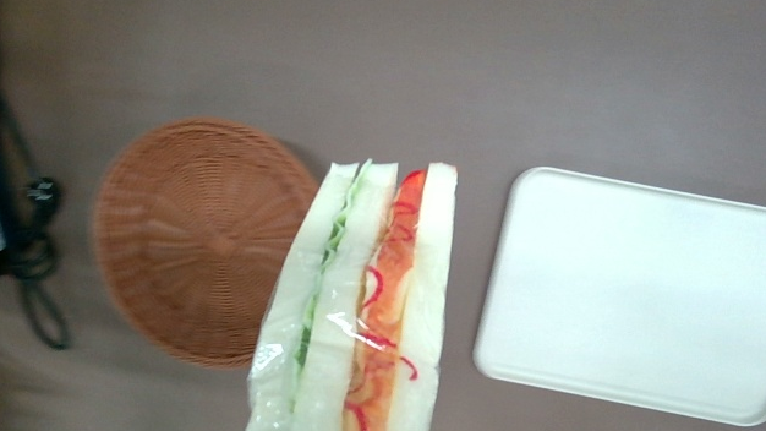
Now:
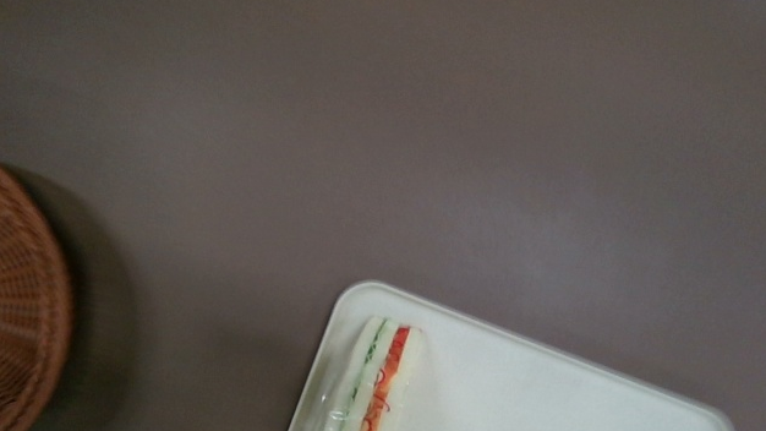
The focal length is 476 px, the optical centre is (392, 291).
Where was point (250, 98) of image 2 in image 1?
[421, 40]
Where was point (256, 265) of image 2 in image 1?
hidden
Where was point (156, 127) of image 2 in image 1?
[353, 80]
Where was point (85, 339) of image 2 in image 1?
hidden
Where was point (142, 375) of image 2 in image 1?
hidden
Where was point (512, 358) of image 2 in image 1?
[653, 205]
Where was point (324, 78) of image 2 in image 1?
[478, 11]
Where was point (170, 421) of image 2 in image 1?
hidden
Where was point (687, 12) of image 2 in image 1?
out of view
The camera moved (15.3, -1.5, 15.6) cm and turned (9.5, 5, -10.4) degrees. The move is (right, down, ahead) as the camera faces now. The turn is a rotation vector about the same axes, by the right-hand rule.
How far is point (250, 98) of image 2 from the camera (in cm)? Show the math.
Match in image 1: (421, 40)
Lens distortion: small
Without the rotation = (421, 40) rotated by (-9.5, -5, 10.4) degrees = (414, 139)
Disparity in x = 414 - 250 = 164 px
Pixels from centre = 414 - 392 = 22 px
Depth = (focal length * move right - pixels from centre * move ahead) / disparity = (476 * 15.3 - 22 * 15.6) / 164 = (7282.8 - 343.2) / 164 = 6939.6 / 164 = 42.3 cm
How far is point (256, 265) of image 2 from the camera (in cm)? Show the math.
Match in image 1: hidden, so can't triangulate
Depth ≈ 42.6 cm
